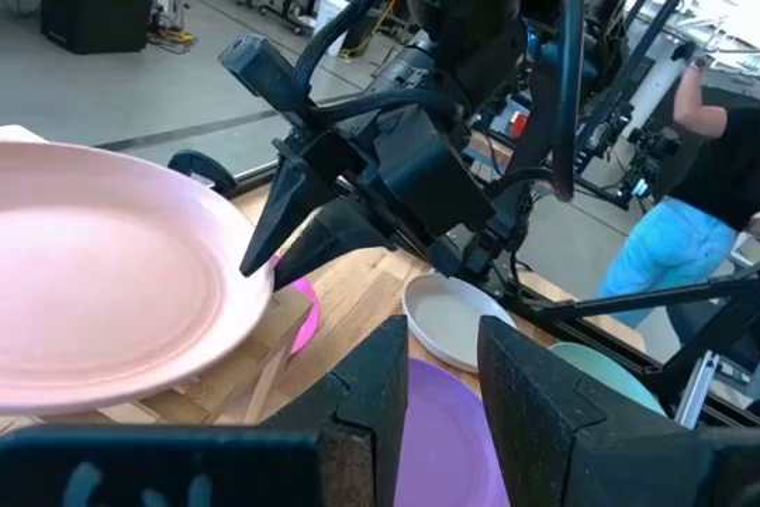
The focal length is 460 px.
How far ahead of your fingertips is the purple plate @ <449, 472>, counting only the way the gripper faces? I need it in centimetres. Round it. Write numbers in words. Twenty-six centimetres.
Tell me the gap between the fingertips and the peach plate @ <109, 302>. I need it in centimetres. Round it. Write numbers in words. Twenty-one centimetres.
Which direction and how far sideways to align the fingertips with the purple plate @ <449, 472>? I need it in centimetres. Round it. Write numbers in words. Three centimetres to the right.
